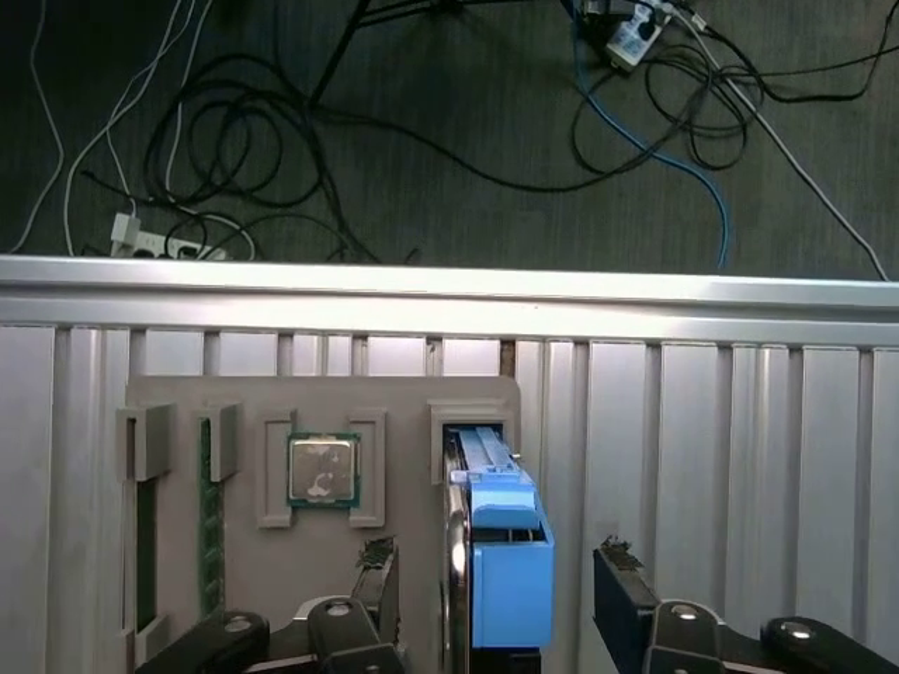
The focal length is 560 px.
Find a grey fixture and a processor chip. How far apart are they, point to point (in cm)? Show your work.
Grey fixture: pixel (402, 485), depth: about 28.9 cm
Processor chip: pixel (323, 471), depth: about 27.7 cm
Gap across the image: about 4.0 cm
Depth gap = 28.9 - 27.7 = 1.2 cm
Total distance = sqrt(gap across the image^2 + depth gap^2) = sqrt(4.0^2 + 1.2^2) = 4.2 cm
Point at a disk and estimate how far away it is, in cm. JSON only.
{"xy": [502, 553], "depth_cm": 14.0}
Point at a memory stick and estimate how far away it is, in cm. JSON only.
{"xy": [205, 520], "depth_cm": 26.7}
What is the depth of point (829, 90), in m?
1.132
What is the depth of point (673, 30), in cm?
112.5
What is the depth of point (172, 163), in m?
1.125
